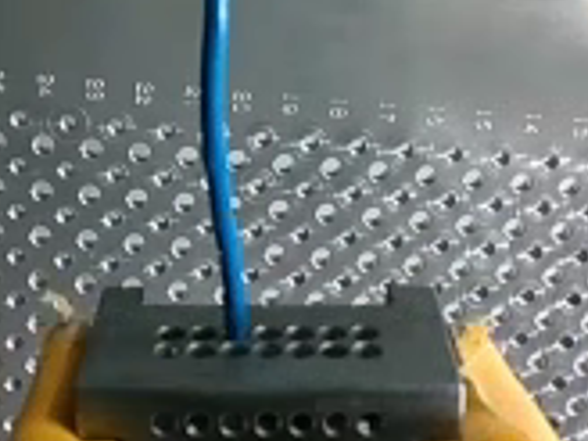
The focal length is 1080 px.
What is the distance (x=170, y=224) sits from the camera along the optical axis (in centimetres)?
45.4

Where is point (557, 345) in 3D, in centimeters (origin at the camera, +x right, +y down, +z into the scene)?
(11.5, 5.5, 48.0)

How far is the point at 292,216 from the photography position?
1.493 ft

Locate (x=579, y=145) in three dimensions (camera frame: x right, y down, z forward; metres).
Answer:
(0.117, -0.031, 0.451)

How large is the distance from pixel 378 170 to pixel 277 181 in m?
0.043

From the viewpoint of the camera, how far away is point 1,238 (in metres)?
0.453

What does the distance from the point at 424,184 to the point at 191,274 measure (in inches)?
4.17

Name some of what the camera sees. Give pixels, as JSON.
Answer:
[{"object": "grey drilled block", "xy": [274, 399]}]

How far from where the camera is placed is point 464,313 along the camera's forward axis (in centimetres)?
47.3

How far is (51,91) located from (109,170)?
40 mm

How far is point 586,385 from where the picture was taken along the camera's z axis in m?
0.486

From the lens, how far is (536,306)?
473 millimetres

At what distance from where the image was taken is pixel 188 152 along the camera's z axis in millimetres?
447

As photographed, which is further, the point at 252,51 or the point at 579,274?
the point at 579,274

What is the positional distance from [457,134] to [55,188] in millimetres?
168

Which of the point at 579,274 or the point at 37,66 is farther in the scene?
the point at 579,274

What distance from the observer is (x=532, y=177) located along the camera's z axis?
1.491ft
